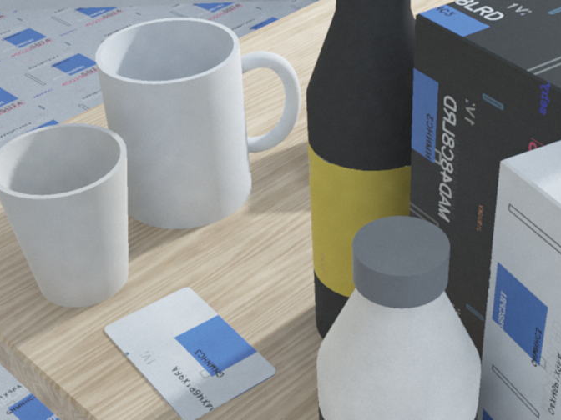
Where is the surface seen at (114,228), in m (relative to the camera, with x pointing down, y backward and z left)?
(0.010, -0.521, 0.088)

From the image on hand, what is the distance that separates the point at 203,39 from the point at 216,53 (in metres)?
0.012

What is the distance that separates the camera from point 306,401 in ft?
1.564

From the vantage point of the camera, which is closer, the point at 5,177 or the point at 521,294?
the point at 521,294

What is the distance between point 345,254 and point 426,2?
1.417ft

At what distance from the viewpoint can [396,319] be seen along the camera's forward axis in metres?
0.305

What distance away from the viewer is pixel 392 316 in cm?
30.5

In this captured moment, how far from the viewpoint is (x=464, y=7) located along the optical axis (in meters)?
0.356

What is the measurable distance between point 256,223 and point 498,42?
0.933 ft

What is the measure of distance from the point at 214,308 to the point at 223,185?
8.7 cm

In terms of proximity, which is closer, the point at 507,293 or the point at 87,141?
the point at 507,293

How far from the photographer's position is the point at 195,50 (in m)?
0.611

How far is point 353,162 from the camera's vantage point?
42.9 centimetres

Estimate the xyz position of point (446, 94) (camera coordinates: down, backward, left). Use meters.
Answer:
(-0.042, -0.356, -0.060)

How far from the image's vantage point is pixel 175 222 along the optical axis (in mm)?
592

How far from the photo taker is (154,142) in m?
0.559

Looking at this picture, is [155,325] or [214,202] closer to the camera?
[155,325]
